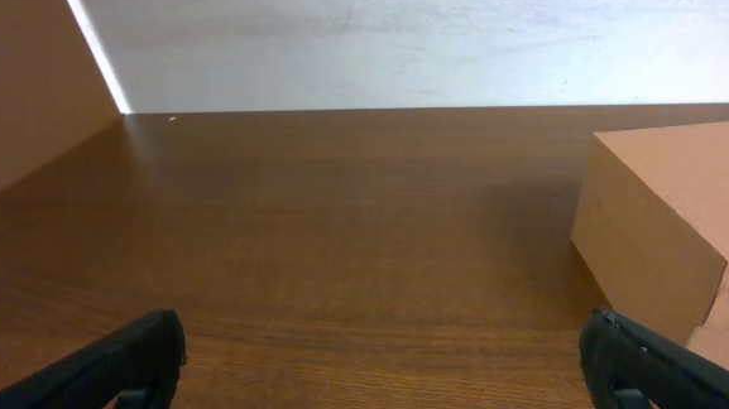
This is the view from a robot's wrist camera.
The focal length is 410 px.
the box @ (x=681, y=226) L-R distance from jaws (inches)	6.0 to the right
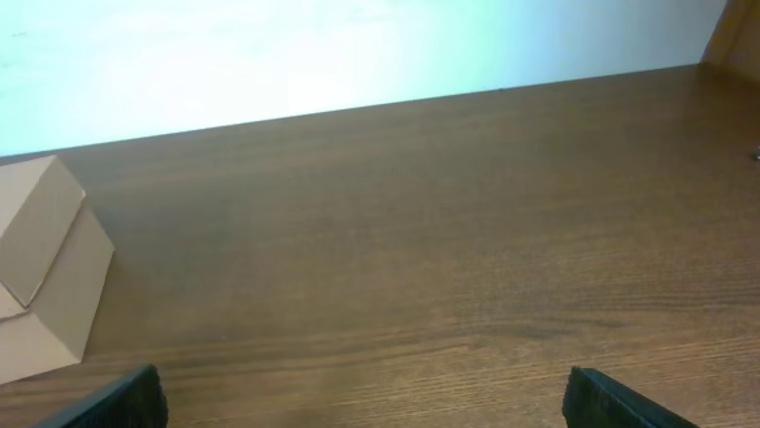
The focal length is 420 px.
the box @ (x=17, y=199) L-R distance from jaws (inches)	9.5 to the left
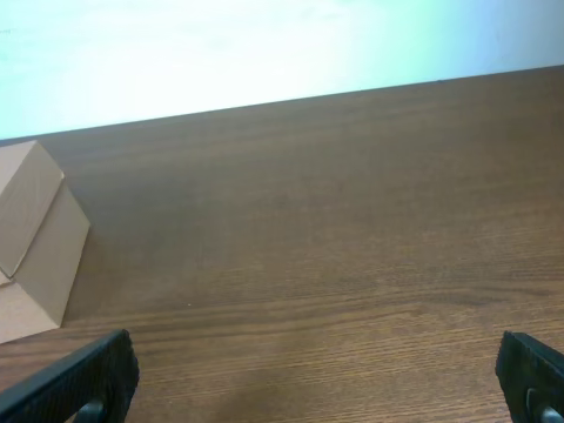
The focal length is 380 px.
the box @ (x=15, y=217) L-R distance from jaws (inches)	8.9 to the left
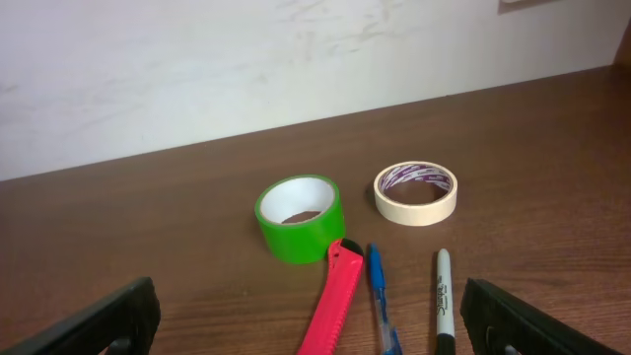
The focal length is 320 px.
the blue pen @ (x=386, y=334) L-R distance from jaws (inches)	2.2 to the right
